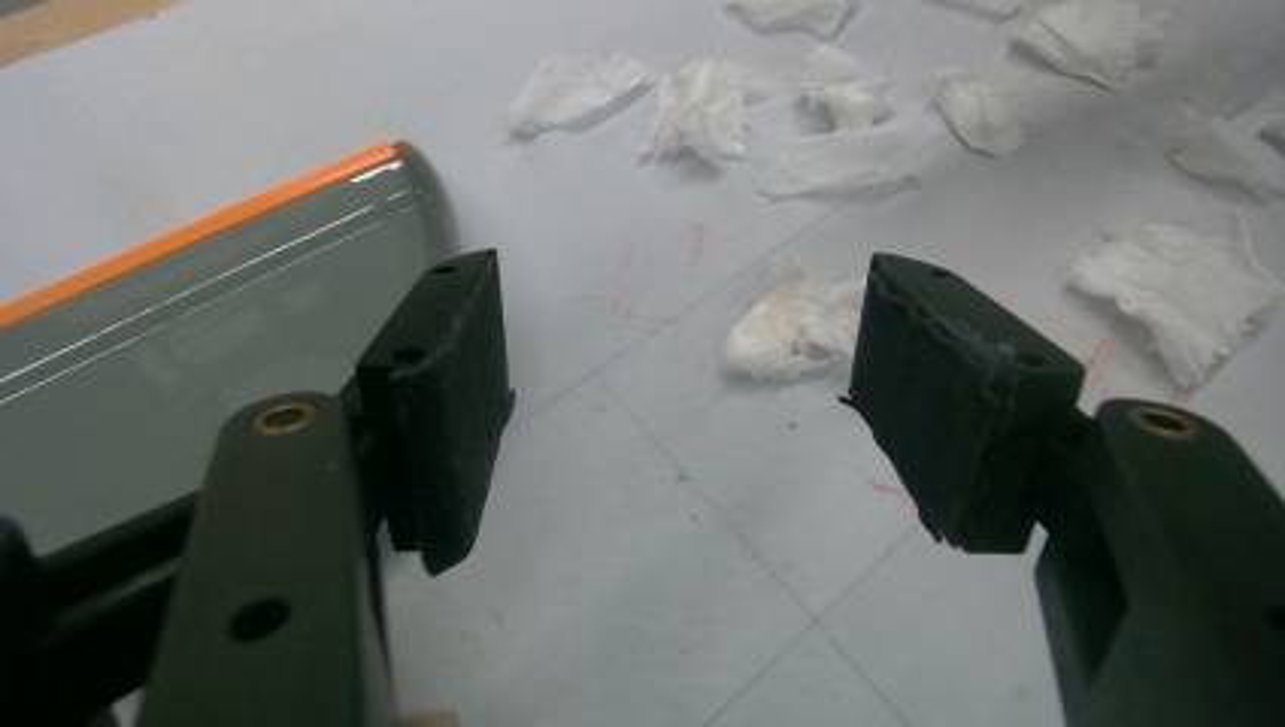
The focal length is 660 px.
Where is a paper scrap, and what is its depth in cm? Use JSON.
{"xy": [1183, 280], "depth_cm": 20.0}
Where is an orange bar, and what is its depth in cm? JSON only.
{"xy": [377, 156], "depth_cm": 24.7}
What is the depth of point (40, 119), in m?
0.28
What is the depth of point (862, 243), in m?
0.23
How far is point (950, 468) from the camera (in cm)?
8.7
